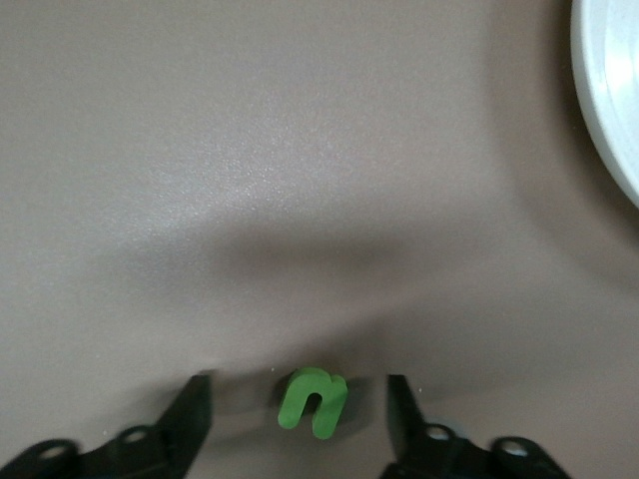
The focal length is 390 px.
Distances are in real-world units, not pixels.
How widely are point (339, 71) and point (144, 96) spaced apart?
0.246ft

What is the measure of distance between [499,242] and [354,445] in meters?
0.103

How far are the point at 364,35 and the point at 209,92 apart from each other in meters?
0.064

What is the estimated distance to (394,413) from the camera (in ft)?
0.443

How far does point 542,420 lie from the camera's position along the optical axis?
16.6cm

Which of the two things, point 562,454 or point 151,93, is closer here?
point 151,93

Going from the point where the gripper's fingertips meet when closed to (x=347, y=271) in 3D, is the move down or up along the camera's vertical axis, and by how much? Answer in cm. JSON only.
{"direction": "up", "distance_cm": 5.1}

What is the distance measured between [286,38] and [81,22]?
75mm

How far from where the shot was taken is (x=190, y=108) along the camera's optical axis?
14.6 centimetres

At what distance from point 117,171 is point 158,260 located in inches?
1.46

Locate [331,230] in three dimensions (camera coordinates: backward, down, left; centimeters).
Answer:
(-15.3, -0.6, -0.4)

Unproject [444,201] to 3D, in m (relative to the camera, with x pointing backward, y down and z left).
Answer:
(-0.157, -0.017, -0.049)

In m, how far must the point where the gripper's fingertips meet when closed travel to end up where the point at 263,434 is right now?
0.022

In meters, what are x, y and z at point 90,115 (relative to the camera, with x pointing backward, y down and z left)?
(-0.143, -0.048, 0.087)

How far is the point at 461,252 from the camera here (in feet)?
0.520

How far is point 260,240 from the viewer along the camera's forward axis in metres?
0.151

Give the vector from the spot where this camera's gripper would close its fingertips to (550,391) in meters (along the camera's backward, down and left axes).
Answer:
(-0.001, 0.001, -0.109)

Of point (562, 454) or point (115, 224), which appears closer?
point (115, 224)

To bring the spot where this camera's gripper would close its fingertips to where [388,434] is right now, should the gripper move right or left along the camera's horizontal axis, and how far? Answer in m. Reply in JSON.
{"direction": "right", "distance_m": 0.036}

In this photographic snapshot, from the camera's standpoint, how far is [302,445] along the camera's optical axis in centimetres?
15.8

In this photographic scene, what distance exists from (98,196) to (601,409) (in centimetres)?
22.7

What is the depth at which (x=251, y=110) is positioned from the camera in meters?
0.148

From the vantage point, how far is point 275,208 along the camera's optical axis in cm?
15.1

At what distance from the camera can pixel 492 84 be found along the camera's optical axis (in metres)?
0.155
